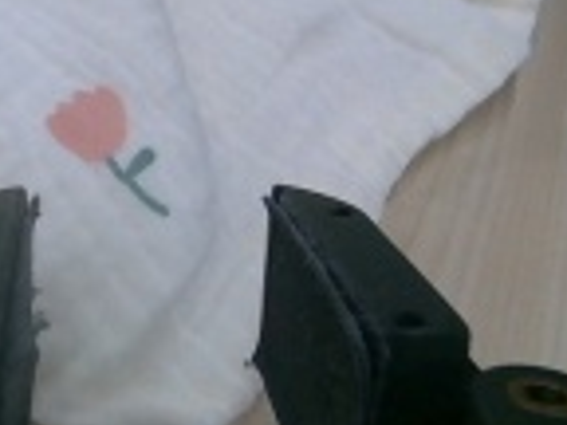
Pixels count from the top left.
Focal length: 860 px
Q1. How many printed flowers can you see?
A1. One

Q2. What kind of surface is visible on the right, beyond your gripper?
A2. A light, wood-like surface

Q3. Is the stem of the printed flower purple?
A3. No, it's green

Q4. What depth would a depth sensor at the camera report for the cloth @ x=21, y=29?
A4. 15 cm

